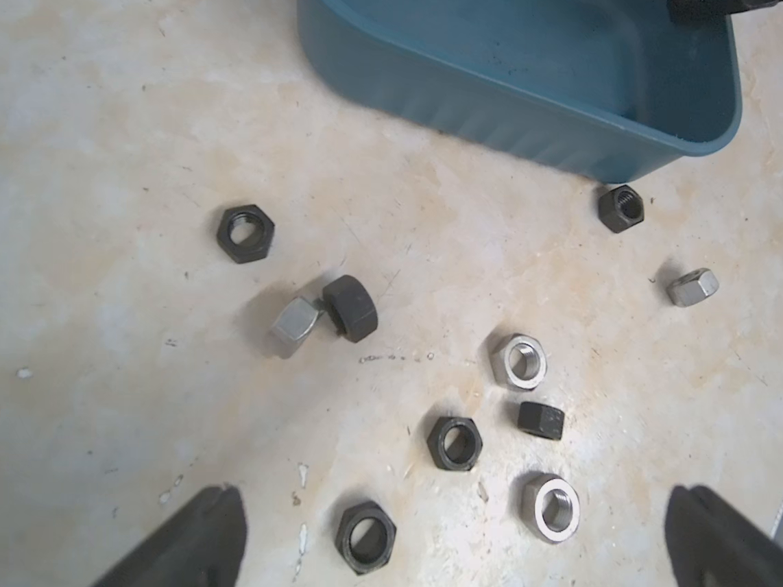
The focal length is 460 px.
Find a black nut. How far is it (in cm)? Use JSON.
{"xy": [365, 526], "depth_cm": 18.1}
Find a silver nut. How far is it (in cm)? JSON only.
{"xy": [548, 507], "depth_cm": 20.8}
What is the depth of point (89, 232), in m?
0.178
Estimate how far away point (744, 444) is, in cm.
26.3
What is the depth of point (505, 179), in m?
0.257
